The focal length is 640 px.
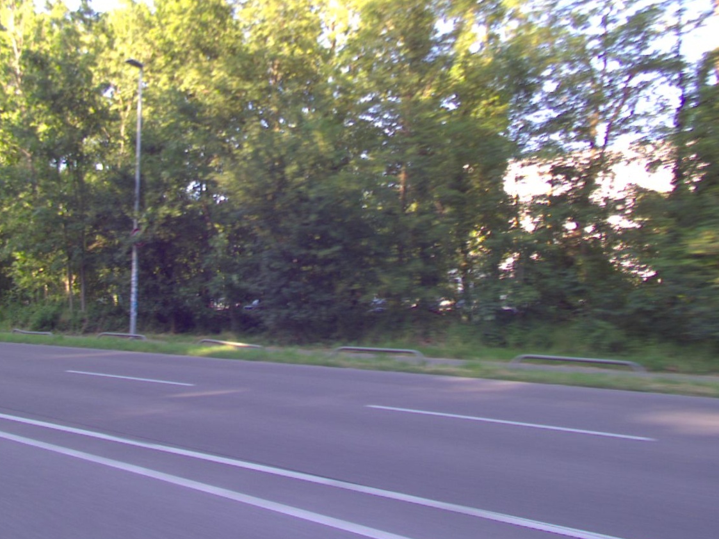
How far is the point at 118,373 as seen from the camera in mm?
10592

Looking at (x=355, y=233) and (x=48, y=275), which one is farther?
(x=48, y=275)

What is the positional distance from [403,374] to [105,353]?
7.23m

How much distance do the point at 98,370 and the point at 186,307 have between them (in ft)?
26.6

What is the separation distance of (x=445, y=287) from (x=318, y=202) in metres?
3.91

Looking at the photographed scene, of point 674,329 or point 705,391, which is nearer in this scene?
point 705,391

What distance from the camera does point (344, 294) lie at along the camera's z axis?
16.6 metres

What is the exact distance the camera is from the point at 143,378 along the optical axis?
1024cm

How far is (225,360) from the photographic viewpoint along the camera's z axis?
1300 centimetres

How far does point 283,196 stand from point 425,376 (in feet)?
25.0

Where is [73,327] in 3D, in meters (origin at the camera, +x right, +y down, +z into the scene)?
(-10.15, 1.99, 21.40)

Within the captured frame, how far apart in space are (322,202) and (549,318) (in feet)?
19.5

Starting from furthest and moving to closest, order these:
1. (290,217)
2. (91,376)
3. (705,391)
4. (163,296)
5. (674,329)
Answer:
(163,296), (674,329), (290,217), (91,376), (705,391)

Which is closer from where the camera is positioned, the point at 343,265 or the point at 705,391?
the point at 705,391

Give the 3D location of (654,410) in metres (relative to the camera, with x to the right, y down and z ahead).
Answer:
(3.42, 1.62, 8.23)

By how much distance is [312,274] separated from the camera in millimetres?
17302

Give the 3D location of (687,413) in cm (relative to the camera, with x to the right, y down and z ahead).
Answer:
(366, 160, 799)

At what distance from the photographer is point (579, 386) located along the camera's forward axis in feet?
32.9

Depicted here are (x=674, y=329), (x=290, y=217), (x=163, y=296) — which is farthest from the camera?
(x=163, y=296)

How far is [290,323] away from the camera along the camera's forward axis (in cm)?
1737

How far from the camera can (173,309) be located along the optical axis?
19.8 metres

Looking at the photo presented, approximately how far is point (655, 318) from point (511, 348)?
9.51ft

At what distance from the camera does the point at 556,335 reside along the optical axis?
50.7 ft
